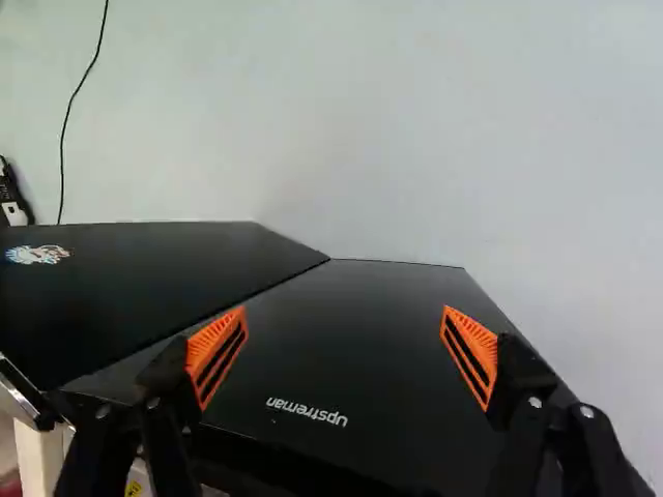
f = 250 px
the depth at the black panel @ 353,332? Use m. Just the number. 0.332
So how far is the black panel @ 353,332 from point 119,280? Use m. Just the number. 0.379
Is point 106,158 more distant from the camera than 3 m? No
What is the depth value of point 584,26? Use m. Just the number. 0.655
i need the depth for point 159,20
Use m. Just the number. 1.049
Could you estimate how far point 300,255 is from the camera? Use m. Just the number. 0.840
